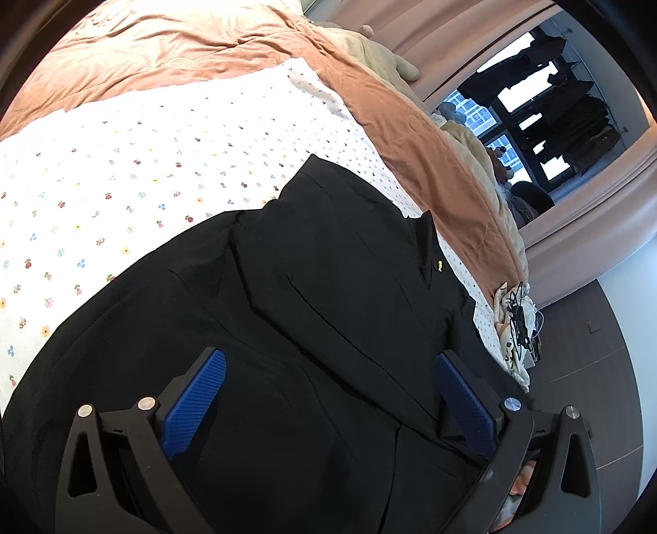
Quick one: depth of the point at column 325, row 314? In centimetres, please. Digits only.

21

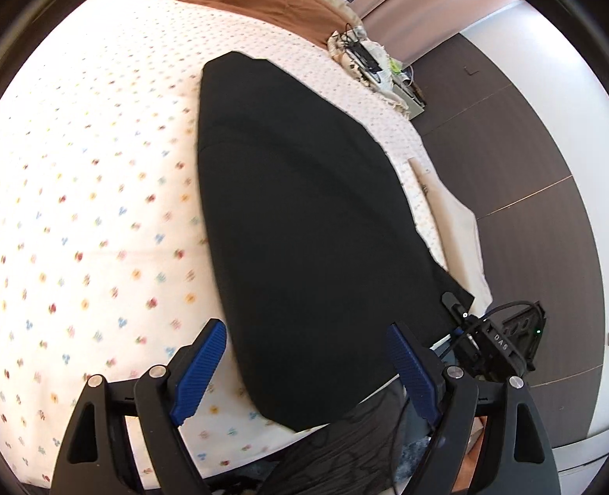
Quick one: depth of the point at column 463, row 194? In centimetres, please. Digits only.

122

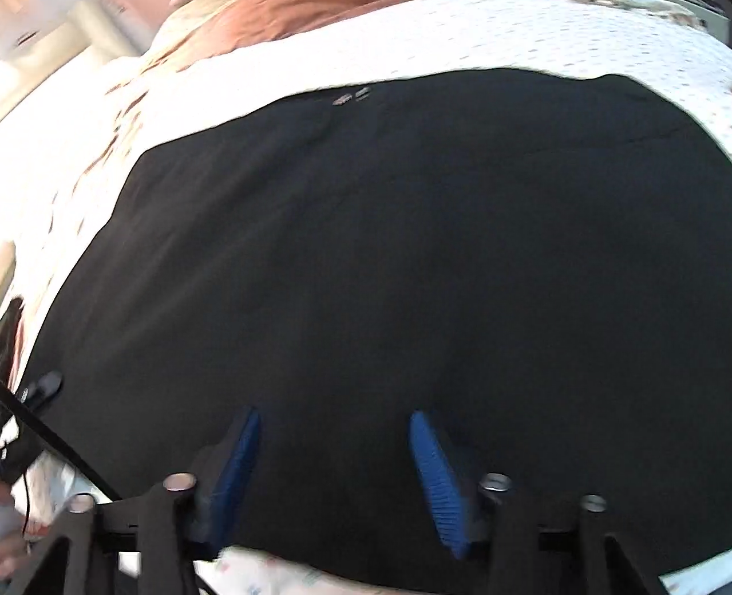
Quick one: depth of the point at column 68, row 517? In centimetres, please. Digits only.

5

